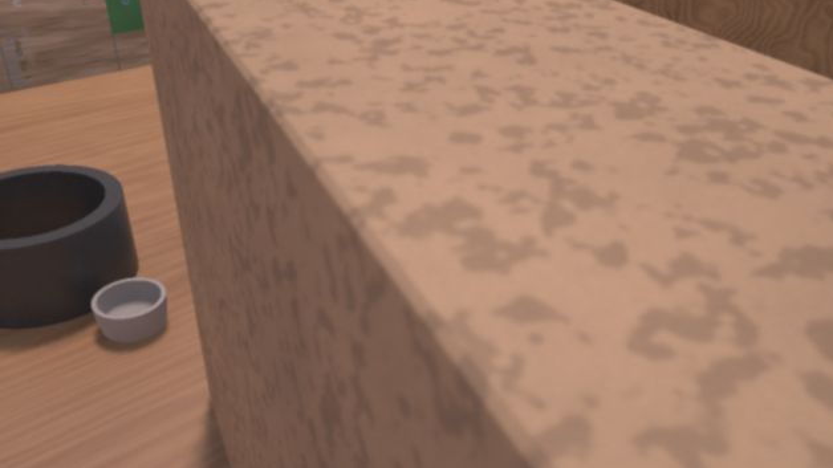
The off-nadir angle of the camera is 59 degrees.
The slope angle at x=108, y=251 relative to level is 90 degrees.
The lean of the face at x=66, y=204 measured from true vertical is 0 degrees.
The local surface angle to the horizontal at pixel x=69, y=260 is 90 degrees.
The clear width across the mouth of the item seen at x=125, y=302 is 0.031 m.
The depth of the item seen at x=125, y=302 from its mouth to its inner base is 0.012 m.
